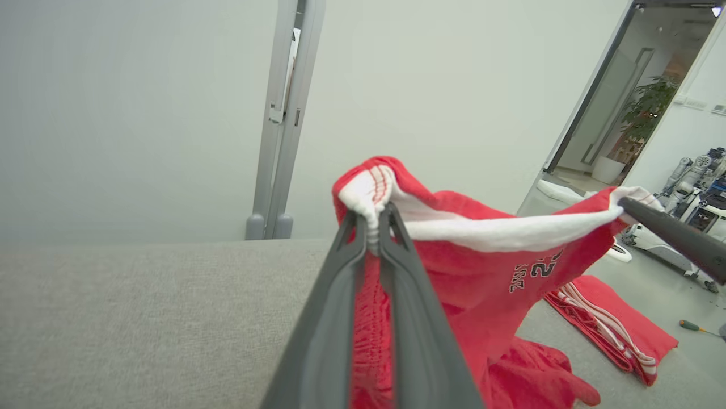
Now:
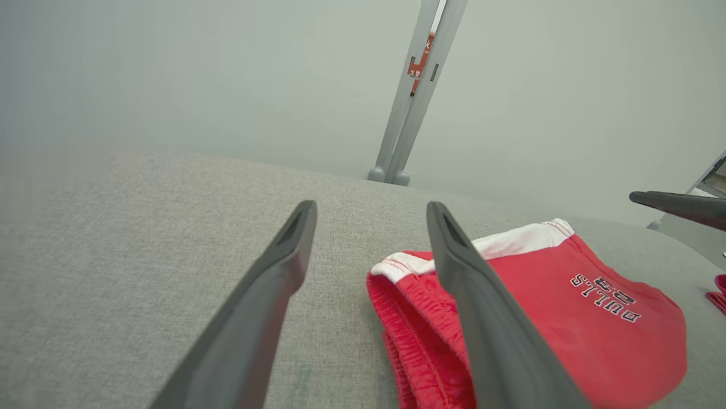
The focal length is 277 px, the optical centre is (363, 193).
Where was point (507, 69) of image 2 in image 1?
[364, 110]
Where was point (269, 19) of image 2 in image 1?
[96, 71]
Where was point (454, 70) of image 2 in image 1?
[315, 114]
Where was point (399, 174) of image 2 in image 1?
[281, 217]
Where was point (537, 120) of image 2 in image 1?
[399, 151]
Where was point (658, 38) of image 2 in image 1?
[480, 78]
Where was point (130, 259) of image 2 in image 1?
out of view
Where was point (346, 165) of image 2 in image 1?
[220, 216]
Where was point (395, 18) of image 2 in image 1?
[245, 68]
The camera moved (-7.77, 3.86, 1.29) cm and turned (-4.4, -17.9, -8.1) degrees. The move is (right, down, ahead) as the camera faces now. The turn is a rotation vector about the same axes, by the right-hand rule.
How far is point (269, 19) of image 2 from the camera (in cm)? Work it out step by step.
Match in image 1: (96, 71)
Lens distortion: too large to triangulate
Estimated depth ≈ 50.6 cm
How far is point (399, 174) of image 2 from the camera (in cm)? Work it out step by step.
Match in image 1: (281, 217)
Lens distortion: small
Without the rotation = (281, 217) rotated by (4.4, 17.9, 8.1) degrees = (369, 190)
Shift in x = 369 - 399 = -30 px
Pixels from centre = 369 - 363 = 6 px
Depth = (focal length · move right - pixels from centre · move ahead) / shift = (277 · (-7.77) - 6 · 1.29) / (-30) = (-2152.29 - 7.74) / (-30) = -2160.03 / (-30) = 72.0 cm
